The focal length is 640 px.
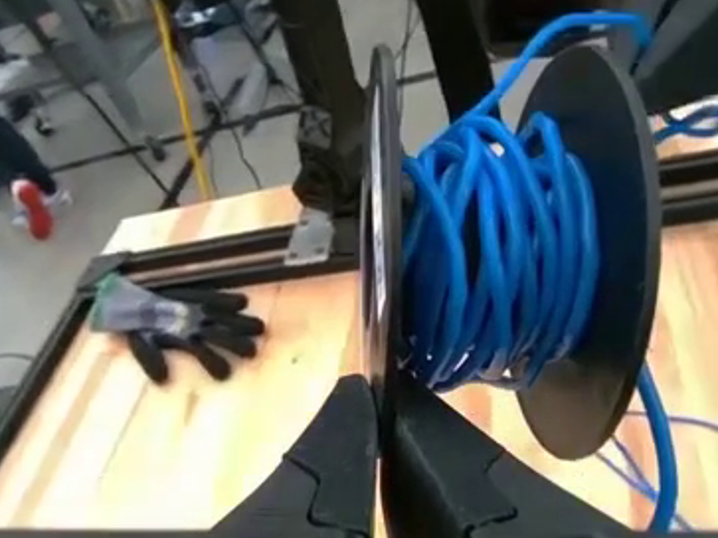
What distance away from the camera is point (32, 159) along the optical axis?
2.694m

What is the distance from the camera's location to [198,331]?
2.152 feet

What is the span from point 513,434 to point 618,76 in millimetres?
404

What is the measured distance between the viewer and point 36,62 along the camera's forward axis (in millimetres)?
3201

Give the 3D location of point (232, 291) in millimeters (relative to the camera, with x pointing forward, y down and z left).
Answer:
(710, 26, 143)

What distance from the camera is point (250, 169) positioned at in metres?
2.435

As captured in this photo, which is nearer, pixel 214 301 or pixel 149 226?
pixel 214 301

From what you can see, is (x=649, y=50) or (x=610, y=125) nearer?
(x=610, y=125)

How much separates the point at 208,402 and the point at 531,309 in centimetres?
52.9

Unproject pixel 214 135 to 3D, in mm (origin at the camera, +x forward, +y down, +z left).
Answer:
(2763, -577, 631)

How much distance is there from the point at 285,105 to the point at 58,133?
5.166 feet

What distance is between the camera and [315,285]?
681 mm

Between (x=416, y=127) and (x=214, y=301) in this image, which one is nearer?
(x=214, y=301)

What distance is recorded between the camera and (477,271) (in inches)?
4.39

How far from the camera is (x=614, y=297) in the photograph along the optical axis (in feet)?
0.348

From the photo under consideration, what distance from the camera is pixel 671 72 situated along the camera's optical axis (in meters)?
0.167

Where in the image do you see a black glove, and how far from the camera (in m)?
(171, 323), 0.675 m

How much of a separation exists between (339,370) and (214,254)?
0.260 meters

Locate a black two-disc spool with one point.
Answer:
[612, 273]
